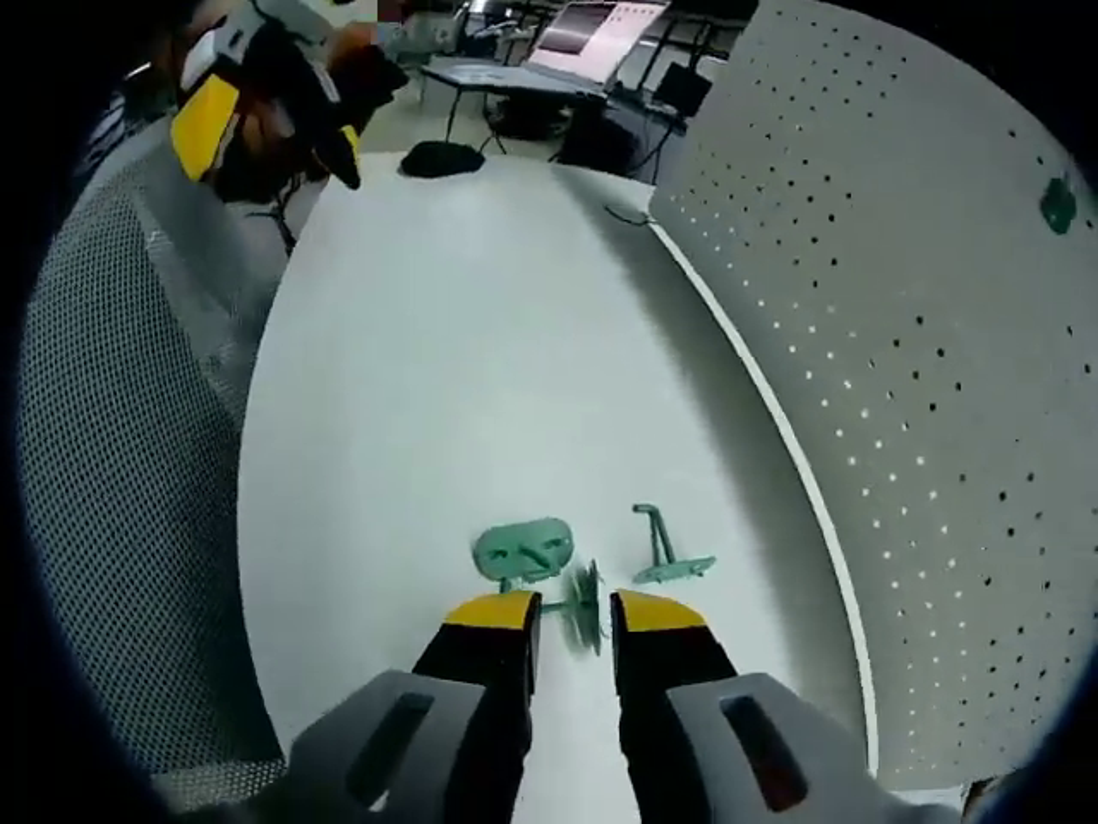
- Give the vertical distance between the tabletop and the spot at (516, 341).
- 0.0 centimetres
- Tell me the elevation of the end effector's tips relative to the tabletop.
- 3.8 centimetres
